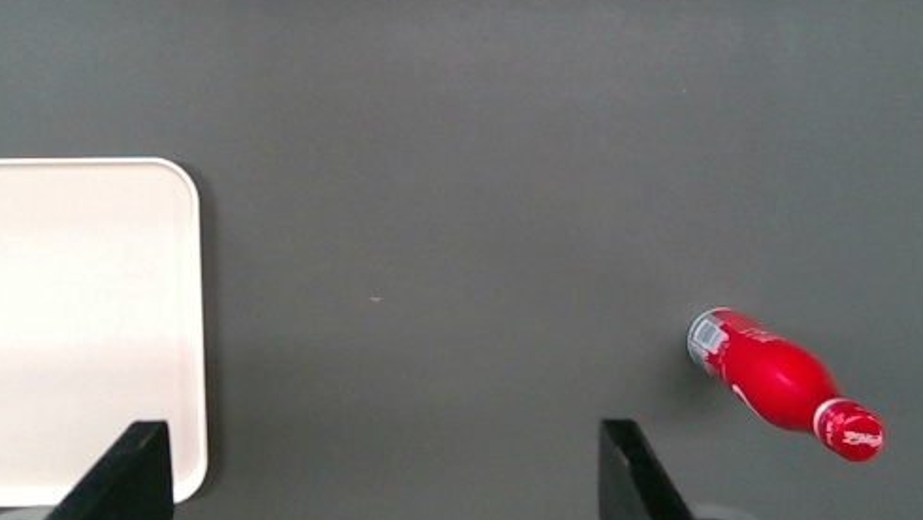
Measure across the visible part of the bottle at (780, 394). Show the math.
Actual size ≈ 5.1 cm
Edges: (764, 419), (809, 352)
Size in pixels = √((809 − 764)² + (419 − 352)²) = 81 px
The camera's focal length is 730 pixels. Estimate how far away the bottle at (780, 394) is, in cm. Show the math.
Depth = focal length × actual size ÷ size in pixels = 730 × 5.1 ÷ 81 = 46.0 cm
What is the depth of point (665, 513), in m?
0.105
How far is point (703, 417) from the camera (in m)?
0.569
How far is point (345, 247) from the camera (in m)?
0.556
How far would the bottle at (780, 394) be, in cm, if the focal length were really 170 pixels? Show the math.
Depth = focal length × actual size ÷ size in pixels = 170 × 5.1 ÷ 81 = 10.7 cm
